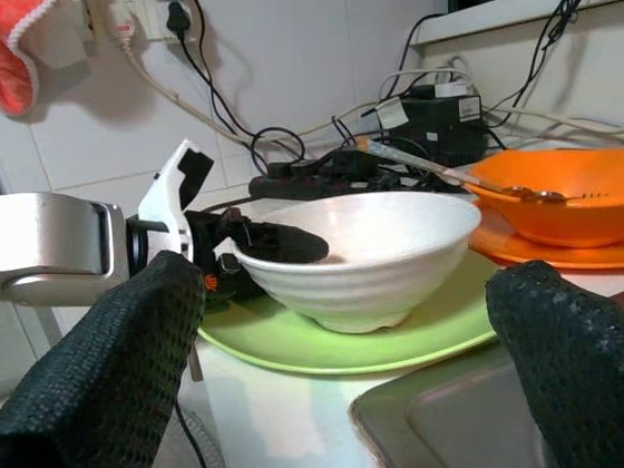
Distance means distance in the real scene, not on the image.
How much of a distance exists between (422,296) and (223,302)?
0.495 feet

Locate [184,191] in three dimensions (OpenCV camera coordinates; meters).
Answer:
(-0.085, -0.029, 0.298)

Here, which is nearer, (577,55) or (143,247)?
(143,247)

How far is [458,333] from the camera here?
0.251 meters

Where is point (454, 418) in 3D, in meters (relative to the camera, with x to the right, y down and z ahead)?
(0.065, 0.085, 0.201)

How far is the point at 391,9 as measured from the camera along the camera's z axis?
824mm

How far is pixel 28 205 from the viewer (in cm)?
22.1

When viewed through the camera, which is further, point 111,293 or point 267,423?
point 267,423

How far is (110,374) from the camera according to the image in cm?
6.2

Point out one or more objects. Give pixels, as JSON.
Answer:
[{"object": "white bowl", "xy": [357, 254]}]

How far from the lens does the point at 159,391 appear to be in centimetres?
7.6

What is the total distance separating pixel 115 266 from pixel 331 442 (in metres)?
0.143

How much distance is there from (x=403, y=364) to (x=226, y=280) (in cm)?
12.0

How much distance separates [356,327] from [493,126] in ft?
1.887

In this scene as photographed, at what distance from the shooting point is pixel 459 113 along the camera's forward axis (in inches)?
27.54

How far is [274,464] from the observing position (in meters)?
0.199

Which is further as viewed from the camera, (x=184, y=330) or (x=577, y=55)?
(x=577, y=55)

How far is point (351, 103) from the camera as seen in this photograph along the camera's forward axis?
838 millimetres
